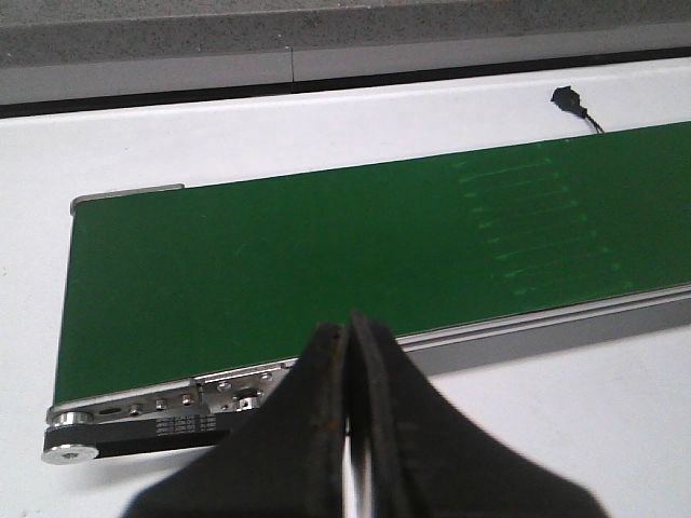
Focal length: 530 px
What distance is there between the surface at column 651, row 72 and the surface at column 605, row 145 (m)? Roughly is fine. Approx. 0.26 metres
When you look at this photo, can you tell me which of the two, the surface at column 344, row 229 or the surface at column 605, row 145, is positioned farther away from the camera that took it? The surface at column 605, row 145
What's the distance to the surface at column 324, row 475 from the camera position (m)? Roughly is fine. Approx. 0.06 metres
